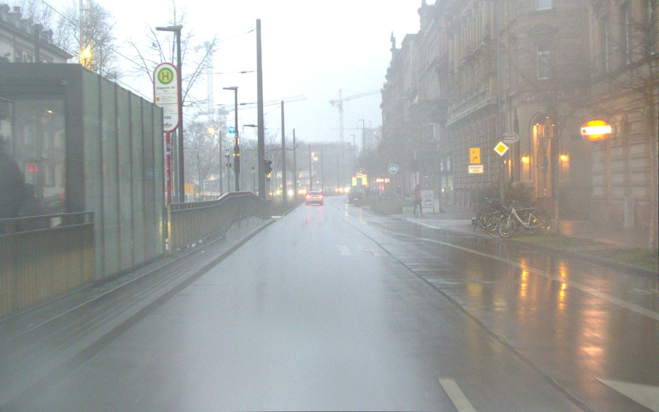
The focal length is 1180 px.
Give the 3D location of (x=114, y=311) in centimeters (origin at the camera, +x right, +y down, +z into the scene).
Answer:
(-242, 124, 1332)

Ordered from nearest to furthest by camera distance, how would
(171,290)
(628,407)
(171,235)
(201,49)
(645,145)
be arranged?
1. (628,407)
2. (171,290)
3. (171,235)
4. (201,49)
5. (645,145)

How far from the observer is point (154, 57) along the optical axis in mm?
26366

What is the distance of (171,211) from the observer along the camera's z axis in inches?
840

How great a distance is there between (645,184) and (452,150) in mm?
9665

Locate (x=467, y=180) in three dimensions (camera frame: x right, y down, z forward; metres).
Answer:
(5.49, -0.82, 45.98)

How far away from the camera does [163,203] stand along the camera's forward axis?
19.8m

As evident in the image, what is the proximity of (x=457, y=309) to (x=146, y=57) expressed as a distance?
22.8 meters

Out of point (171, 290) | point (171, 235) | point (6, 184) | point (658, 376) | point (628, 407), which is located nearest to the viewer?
point (628, 407)

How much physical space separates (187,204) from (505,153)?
927 inches

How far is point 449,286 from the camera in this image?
1805 inches

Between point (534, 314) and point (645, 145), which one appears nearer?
point (645, 145)

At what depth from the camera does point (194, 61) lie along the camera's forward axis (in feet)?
87.4

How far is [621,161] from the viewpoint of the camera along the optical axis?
42843mm

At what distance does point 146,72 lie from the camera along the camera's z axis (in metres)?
26.4

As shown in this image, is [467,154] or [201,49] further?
[467,154]

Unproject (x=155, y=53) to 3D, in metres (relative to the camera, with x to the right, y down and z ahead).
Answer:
(-3.84, -3.30, 26.32)

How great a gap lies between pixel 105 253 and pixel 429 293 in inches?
1304

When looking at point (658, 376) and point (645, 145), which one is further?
point (645, 145)

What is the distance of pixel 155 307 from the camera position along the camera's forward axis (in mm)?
13784

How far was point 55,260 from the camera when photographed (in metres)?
11.3

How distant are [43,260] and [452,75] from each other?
119ft

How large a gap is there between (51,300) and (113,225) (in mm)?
3973
